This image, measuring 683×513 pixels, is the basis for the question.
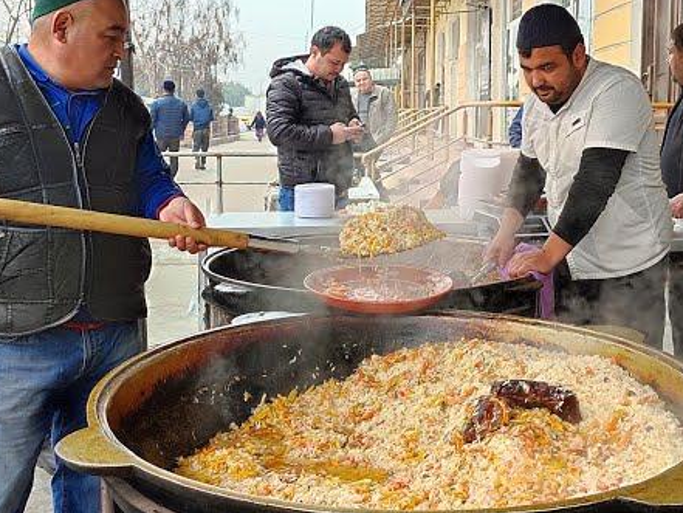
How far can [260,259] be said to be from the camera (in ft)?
12.5

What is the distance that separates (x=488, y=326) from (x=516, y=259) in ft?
1.73

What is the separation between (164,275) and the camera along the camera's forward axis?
375 inches

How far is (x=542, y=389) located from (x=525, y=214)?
1.90 meters

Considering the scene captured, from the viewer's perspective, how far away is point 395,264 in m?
3.54

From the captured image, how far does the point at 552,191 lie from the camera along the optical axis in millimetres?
3916

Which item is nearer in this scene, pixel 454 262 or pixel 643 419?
pixel 643 419

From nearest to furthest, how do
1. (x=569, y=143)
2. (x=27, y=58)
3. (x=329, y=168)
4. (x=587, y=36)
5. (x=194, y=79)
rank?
(x=27, y=58), (x=569, y=143), (x=329, y=168), (x=587, y=36), (x=194, y=79)

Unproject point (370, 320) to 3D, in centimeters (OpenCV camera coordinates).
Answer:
(10, 22, 288)

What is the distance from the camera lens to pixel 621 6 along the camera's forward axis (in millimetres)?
9258

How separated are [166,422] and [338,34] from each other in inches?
160

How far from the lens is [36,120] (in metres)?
2.54

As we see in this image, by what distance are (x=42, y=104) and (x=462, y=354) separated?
1535 mm

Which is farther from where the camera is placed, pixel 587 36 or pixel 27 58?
pixel 587 36

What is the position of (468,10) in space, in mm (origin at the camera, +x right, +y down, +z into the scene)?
(2869, -5570, 18909)

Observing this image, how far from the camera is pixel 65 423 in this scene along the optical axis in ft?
9.32

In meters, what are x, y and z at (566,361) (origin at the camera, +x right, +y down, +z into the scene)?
(0.67, 0.31, 2.51)

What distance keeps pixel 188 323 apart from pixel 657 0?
570 centimetres

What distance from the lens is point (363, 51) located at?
40311mm

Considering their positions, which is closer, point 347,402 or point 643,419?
point 643,419

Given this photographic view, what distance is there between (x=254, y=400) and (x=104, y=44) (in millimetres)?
1233

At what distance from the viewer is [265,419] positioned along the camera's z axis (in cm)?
268

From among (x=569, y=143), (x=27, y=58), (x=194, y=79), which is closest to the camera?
(x=27, y=58)
